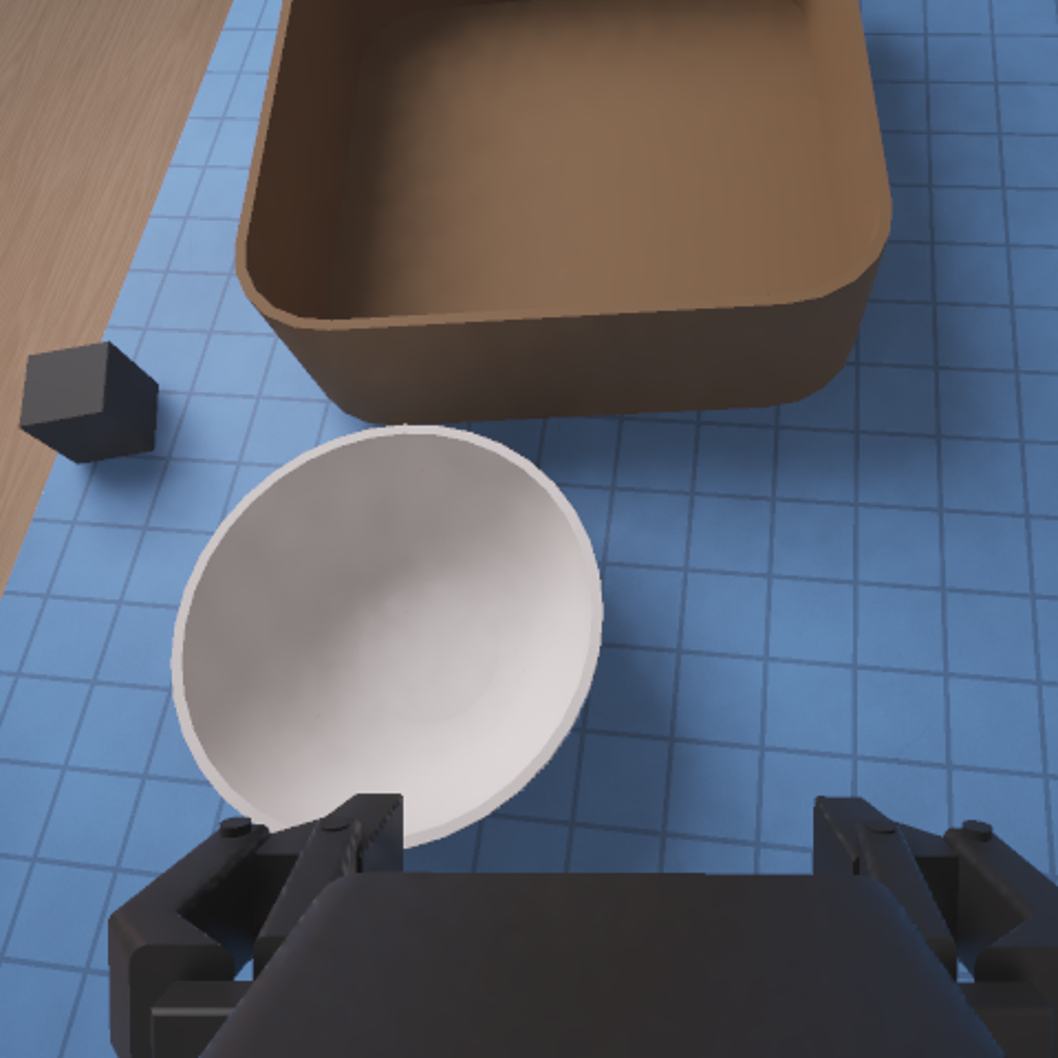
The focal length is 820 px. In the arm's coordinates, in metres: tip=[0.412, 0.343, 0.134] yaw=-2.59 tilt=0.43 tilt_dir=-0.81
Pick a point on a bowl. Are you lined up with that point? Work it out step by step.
Bowl: at (389, 631)
Where the gripper would land: (642, 839)
Error right in the image: about -0.082 m
Error up in the image: about 0.062 m
Image right, in the arm's axes = (cos(yaw), sin(yaw)) = (cos(-2.59), sin(-2.59)) = (-0.852, -0.524)
Image up, in the arm's axes = (-sin(yaw), cos(yaw)) = (0.524, -0.852)
Move = error right * image right + error up * image up = -0.082 * (-0.852, -0.524) + 0.062 * (0.524, -0.852) = (0.102, -0.010) m
Goal = tip + move = (0.412, 0.343) + (0.102, -0.010) = (0.514, 0.333) m
Distance to move = sqrt(0.102^2 + (-0.010)^2) = 0.102 m
Lined up (within 0.02 m)? 0.102 >= 0.02, so no
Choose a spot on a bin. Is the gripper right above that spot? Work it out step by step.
Bin: at (565, 203)
Where the gripper would land: (642, 839)
Error right in the image: about -0.030 m
Error up in the image: about 0.237 m
Image right, in the arm's axes = (cos(yaw), sin(yaw)) = (cos(-2.59), sin(-2.59)) = (-0.852, -0.524)
Image up, in the arm's axes = (-sin(yaw), cos(yaw)) = (0.524, -0.852)
Move = error right * image right + error up * image up = -0.030 * (-0.852, -0.524) + 0.237 * (0.524, -0.852) = (0.150, -0.186) m
Goal = tip + move = (0.412, 0.343) + (0.150, -0.186) = (0.562, 0.157) m
Distance to move = sqrt(0.150^2 + (-0.186)^2) = 0.239 m
Lined up (within 0.02 m)? 0.239 >= 0.02, so no
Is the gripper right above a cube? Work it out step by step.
Cube: at (89, 404)
Where the gripper would land: (642, 839)
Error right in the image: about -0.186 m
Error up in the image: about 0.137 m
Image right, in the arm's axes = (cos(yaw), sin(yaw)) = (cos(-2.59), sin(-2.59)) = (-0.852, -0.524)
Image up, in the arm's axes = (-sin(yaw), cos(yaw)) = (0.524, -0.852)
Move = error right * image right + error up * image up = -0.186 * (-0.852, -0.524) + 0.137 * (0.524, -0.852) = (0.230, -0.019) m
Goal = tip + move = (0.412, 0.343) + (0.230, -0.019) = (0.642, 0.324) m
Distance to move = sqrt(0.230^2 + (-0.019)^2) = 0.231 m
Lined up (within 0.02 m)? 0.231 >= 0.02, so no
